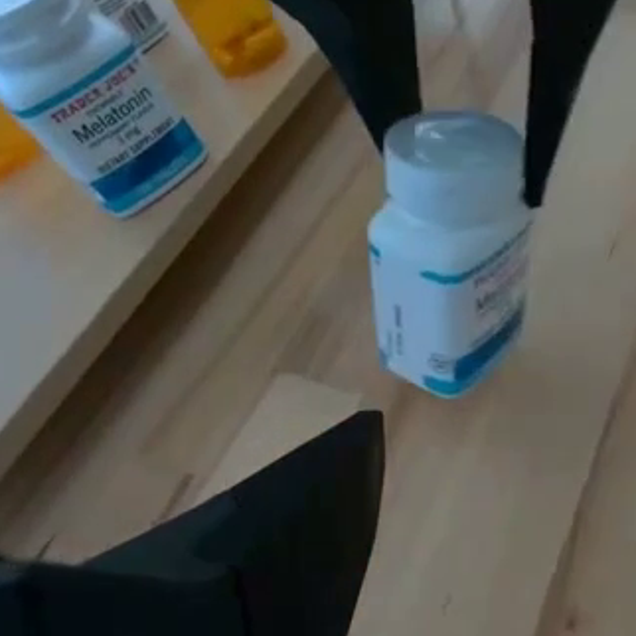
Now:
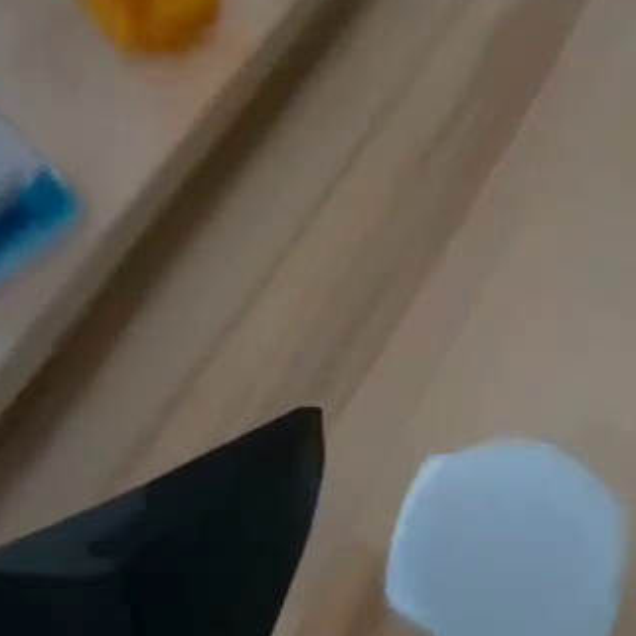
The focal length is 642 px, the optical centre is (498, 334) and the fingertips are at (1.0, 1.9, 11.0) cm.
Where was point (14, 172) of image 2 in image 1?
[168, 118]
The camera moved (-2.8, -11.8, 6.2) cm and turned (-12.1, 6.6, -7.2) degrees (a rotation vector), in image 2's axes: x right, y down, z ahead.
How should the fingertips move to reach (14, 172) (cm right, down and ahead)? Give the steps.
Same point in image 1: (168, 118)
Lens distortion: small
With the camera's turn undone = (168, 118) rotated by (12.1, -6.6, 7.2) degrees = (68, -125)
Shift in y = -125 − 172 = -297 px
Pixels from centre = -125 − 334 = -459 px
Depth = (focal length × move down − pixels from centre × move ahead) / shift = (642 × (-11.8) − (-459) × 6.2) / (-297) = (-7575.6 − (-2845.8)) / (-297) = -4729.8 / (-297) = 15.9 cm
Right of the camera = (x − centre x) × depth / focal length = (14 − 498) × 15.9 / 642 = -12.0 cm
Down from the camera = (y − centre y) × depth / focal length = (172 − 334) × 15.9 / 642 = -4.0 cm
Offset = (right, down, depth) − fingertips = (-12.0, -4.0, 15.9) − (1.0, 1.9, 11.0) = (-13.0, -5.9, 4.9) cm
Would the fingertips close on that exact spot? no
